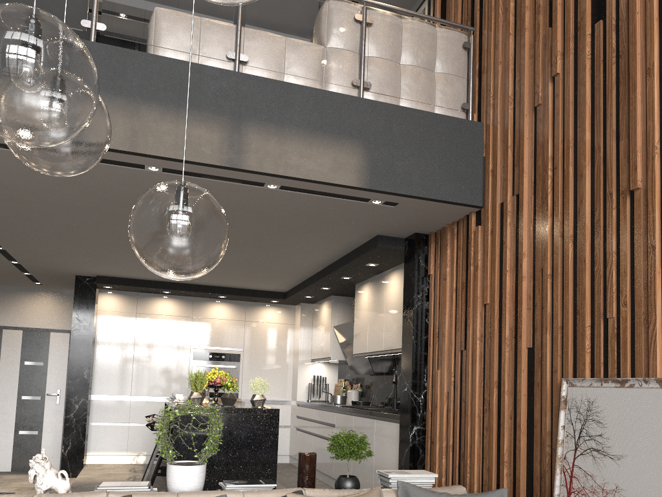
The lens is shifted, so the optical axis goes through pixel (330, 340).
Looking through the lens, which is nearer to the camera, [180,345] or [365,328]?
[365,328]

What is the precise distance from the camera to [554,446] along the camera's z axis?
3.09 m

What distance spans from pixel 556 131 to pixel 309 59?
5.31 ft

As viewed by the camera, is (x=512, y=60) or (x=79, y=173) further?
(x=512, y=60)

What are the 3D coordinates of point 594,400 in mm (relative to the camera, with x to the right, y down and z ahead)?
(1305, 298, 2804)

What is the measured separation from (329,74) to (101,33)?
1389 millimetres

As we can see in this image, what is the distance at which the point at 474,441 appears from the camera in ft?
12.6

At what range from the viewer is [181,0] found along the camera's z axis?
3442 mm

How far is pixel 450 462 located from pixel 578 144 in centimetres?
227

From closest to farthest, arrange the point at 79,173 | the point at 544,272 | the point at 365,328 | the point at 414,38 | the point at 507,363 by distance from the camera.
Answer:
the point at 79,173
the point at 544,272
the point at 507,363
the point at 414,38
the point at 365,328

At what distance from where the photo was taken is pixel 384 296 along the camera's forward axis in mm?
5672

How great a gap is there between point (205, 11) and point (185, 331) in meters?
4.92

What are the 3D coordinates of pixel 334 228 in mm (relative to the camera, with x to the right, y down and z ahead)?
(29, -912, 4614)

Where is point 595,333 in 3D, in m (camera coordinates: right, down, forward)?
(1.34, -0.04, 2.87)

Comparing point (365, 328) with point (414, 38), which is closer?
point (414, 38)

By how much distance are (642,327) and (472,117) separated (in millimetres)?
2138

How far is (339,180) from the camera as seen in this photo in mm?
3602

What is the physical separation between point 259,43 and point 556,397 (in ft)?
9.19

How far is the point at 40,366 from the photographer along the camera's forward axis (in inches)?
323

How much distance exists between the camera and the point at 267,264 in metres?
6.08

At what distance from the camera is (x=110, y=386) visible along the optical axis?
7507 millimetres

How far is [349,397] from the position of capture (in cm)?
722

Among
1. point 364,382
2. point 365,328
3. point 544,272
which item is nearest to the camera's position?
point 544,272
